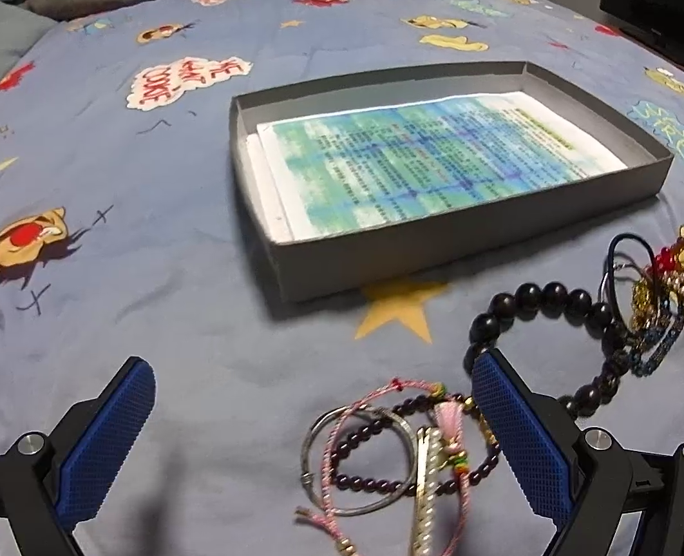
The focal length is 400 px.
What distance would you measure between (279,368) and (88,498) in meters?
0.108

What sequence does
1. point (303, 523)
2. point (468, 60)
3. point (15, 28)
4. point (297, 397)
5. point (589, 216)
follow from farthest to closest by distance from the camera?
point (15, 28), point (468, 60), point (589, 216), point (297, 397), point (303, 523)

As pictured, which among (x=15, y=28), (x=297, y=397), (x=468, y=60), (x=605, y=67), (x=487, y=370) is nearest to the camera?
(x=487, y=370)

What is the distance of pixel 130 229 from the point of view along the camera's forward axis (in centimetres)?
22.6

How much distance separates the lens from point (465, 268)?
0.648 ft

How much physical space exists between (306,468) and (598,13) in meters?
2.146

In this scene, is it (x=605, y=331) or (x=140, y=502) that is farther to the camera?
(x=605, y=331)

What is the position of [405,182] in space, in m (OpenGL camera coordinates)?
(0.040, 0.059, -0.243)

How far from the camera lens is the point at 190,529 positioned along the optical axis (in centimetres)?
12.3

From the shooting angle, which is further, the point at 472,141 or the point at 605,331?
the point at 472,141

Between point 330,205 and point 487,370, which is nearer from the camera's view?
point 487,370

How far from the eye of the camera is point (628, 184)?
7.95 inches

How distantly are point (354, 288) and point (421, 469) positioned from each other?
0.292ft

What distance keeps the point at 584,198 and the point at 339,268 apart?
0.148m

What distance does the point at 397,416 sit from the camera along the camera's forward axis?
158 millimetres

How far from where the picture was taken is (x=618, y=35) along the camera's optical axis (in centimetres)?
65.8

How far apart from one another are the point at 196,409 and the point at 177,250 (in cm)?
9.4

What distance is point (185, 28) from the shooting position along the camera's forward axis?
1.858 ft

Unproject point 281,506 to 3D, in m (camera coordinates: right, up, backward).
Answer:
(-0.022, -0.090, -0.136)

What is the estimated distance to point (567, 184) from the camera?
180 millimetres

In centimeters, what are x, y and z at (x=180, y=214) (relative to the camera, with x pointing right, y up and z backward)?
(-10.1, 3.9, -23.1)

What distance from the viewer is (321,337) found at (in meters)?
0.176

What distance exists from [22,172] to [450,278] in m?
0.373
